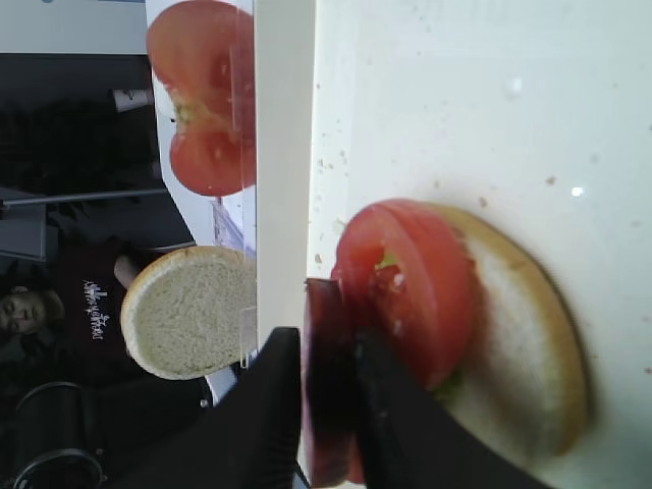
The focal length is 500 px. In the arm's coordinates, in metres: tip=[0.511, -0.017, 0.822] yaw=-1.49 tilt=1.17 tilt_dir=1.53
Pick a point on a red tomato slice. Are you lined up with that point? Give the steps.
Red tomato slice: pixel (418, 285)
Where the gripper would land if it went straight down: (486, 331)
Offset right in the image ≈ 0.005 m, ignoring height (the point only appears left of the landing spot because of the viewpoint)
Offset up in the image ≈ 0.020 m
Image right, in the arm's axes = (cos(yaw), sin(yaw)) = (cos(-1.49), sin(-1.49)) = (0.081, -0.997)
Image up, in the arm's axes = (-sin(yaw), cos(yaw)) = (0.997, 0.081)
Move = offset right * image right + offset up * image up = 0.005 * (0.081, -0.997) + 0.020 * (0.997, 0.081) = (0.020, -0.003) m
Goal = tip + move = (0.511, -0.017) + (0.020, -0.003) = (0.531, -0.020) m
Length of the move = sqrt(0.020^2 + (-0.003)^2) = 0.02022 m
Lined up (within 0.02 m)? 0.02022 >= 0.02, so no
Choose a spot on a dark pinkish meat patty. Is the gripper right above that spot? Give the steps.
Dark pinkish meat patty: pixel (328, 408)
Where the gripper would land if it went straight down: (486, 331)
Offset right in the image ≈ 0.013 m, ignoring height (the point only appears left of the landing spot because of the viewpoint)
Offset up in the image ≈ -0.001 m
Image right, in the arm's axes = (cos(yaw), sin(yaw)) = (cos(-1.49), sin(-1.49)) = (0.081, -0.997)
Image up, in the arm's axes = (-sin(yaw), cos(yaw)) = (0.997, 0.081)
Move = offset right * image right + offset up * image up = 0.013 * (0.081, -0.997) + (-0.001) * (0.997, 0.081) = (0.000, -0.013) m
Goal = tip + move = (0.511, -0.017) + (0.000, -0.013) = (0.511, -0.030) m
Length of the move = sqrt(0.000^2 + (-0.013)^2) = 0.013 m
Lined up (within 0.02 m)? 0.013 < 0.02, so yes
